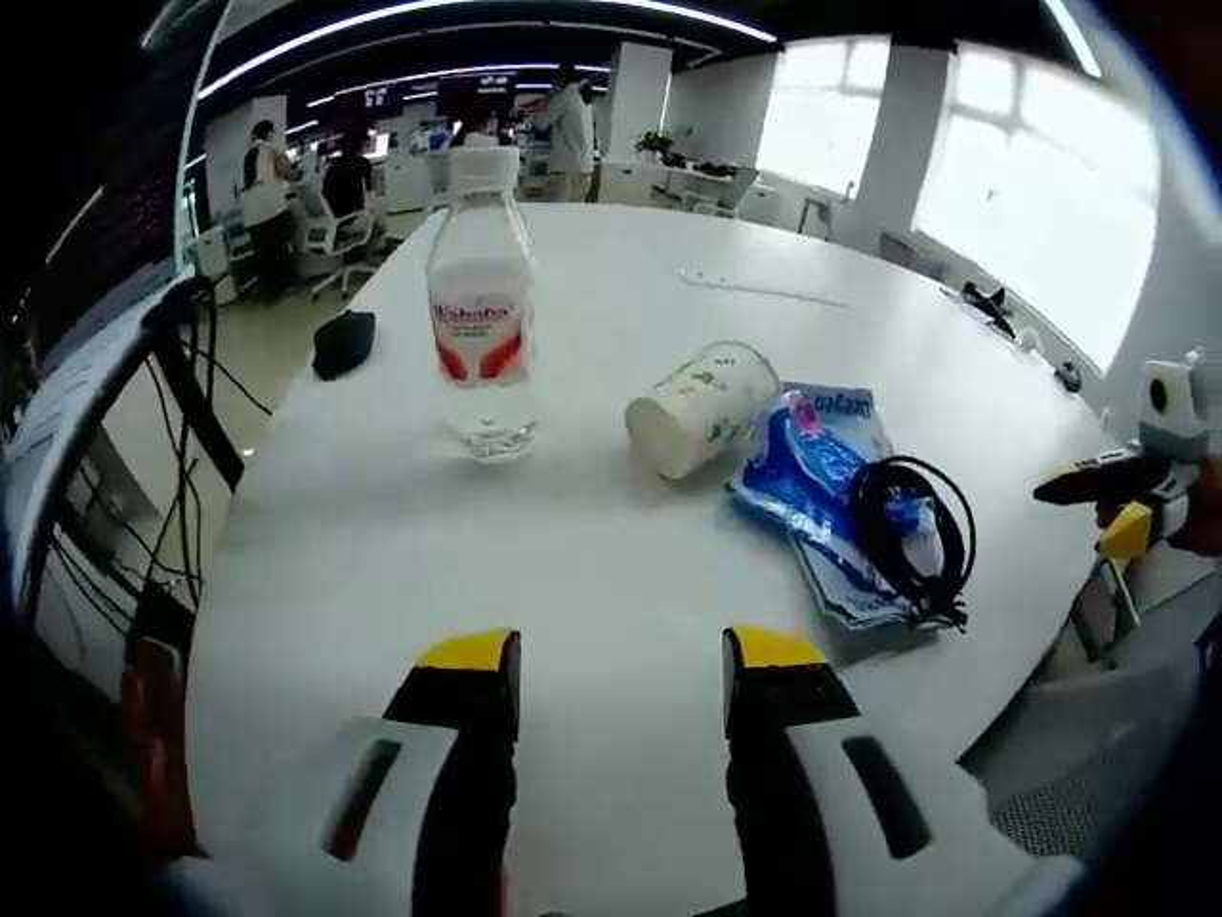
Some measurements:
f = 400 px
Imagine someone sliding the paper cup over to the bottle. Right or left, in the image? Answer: left
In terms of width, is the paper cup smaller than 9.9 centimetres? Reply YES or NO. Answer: YES
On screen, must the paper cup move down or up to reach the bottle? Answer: up
